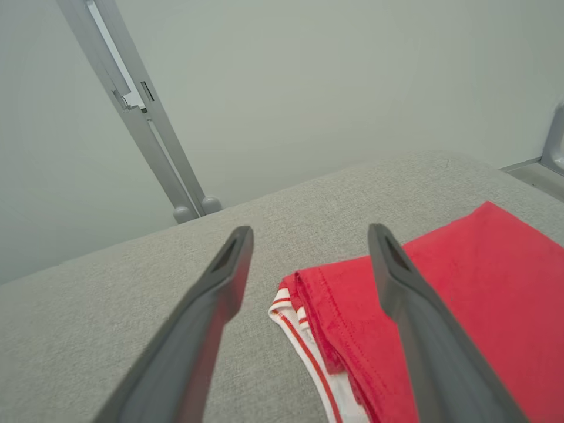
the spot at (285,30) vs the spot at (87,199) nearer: The spot at (285,30).
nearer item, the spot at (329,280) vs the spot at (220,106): The spot at (329,280).
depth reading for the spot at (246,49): 54.1cm.
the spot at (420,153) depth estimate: 42.1cm.
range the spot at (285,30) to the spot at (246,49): 8.1cm.
